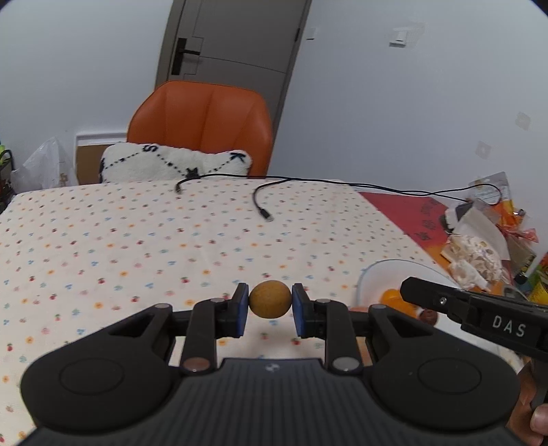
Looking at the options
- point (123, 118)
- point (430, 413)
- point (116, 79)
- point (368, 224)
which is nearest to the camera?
point (430, 413)

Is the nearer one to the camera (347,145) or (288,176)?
(347,145)

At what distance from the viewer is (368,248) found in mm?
379

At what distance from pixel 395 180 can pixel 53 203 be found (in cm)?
111.2

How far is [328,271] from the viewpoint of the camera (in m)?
0.310

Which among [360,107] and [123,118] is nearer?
[360,107]

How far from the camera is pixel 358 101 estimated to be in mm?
1088

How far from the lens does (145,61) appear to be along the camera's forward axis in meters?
1.096

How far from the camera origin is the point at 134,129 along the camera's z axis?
675 millimetres

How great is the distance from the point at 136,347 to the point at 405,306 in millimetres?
236

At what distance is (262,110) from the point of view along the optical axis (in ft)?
2.487

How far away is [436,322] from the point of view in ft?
0.779

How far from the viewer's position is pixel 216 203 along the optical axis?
38.4cm

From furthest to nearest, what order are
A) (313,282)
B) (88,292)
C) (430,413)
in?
(313,282) > (88,292) > (430,413)

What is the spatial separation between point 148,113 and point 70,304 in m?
0.706

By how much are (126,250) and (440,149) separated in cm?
100.1

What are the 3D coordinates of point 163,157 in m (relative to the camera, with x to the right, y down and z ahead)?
(-0.321, -0.212, 0.680)

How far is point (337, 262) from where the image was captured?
332 mm

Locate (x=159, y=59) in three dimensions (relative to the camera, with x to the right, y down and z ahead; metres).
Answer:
(-0.650, -0.976, 1.125)

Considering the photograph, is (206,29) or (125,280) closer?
(125,280)

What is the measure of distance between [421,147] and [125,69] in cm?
156.2

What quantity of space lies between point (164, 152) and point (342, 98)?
3.158 feet

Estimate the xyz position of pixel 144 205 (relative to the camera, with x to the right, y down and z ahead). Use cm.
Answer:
(-18.5, -3.5, 33.6)
